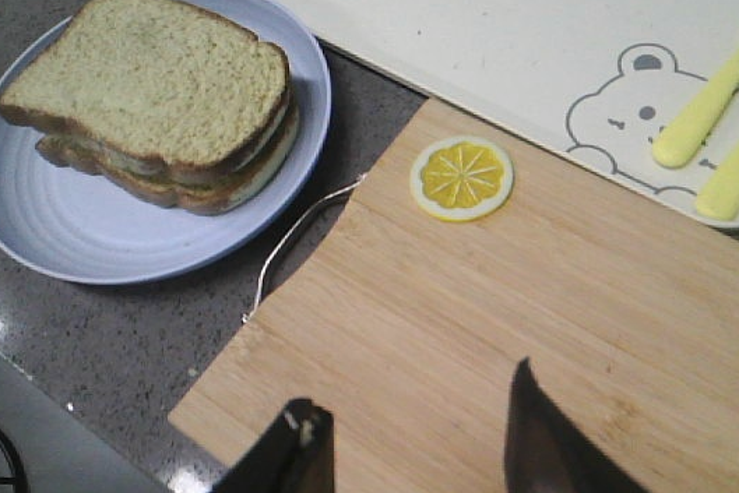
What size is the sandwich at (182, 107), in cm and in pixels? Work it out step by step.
Physical span ~ 15.1 cm
Edges: (42, 51), (287, 149)
Span in the image = sqrt((287 - 42)**2 + (149 - 51)**2) = 264 px
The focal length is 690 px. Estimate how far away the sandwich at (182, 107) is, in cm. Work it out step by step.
Depth = focal length * physical span / span in the image = 690 * 15.1 / 264 = 39.5 cm
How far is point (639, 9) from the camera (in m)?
0.451
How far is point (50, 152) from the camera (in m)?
0.432
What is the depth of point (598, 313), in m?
0.347
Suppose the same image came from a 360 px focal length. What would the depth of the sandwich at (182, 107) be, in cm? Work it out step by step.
Depth = focal length * physical span / span in the image = 360 * 15.1 / 264 = 20.6 cm
